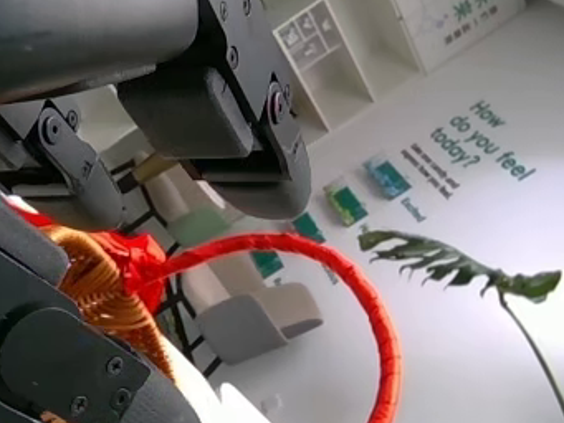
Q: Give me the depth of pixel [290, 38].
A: 404 cm.
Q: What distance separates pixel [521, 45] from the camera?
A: 387 cm.
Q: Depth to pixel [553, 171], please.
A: 327 cm.
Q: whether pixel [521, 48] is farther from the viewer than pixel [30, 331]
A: Yes.
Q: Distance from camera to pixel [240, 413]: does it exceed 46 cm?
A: Yes.
